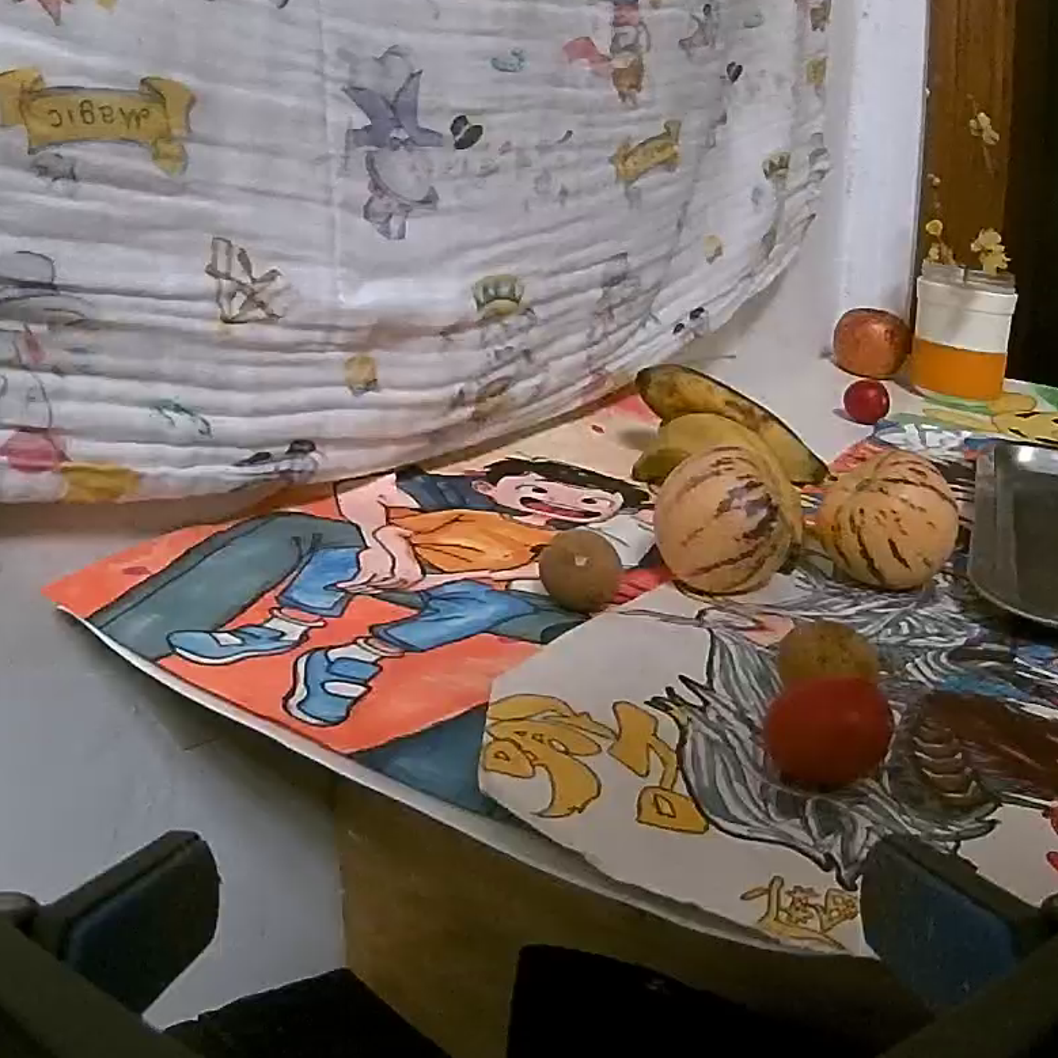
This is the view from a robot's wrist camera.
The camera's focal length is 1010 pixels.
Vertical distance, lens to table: 0.14 metres
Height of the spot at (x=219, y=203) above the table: 0.13 metres
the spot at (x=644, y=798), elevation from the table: 0.00 metres
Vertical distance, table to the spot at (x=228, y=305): 0.09 metres
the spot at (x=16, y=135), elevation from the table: 0.15 metres
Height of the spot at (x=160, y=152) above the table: 0.15 metres
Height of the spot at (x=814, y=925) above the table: 0.00 metres
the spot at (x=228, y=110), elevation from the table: 0.16 metres
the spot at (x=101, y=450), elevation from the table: 0.05 metres
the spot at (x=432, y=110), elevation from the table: 0.17 metres
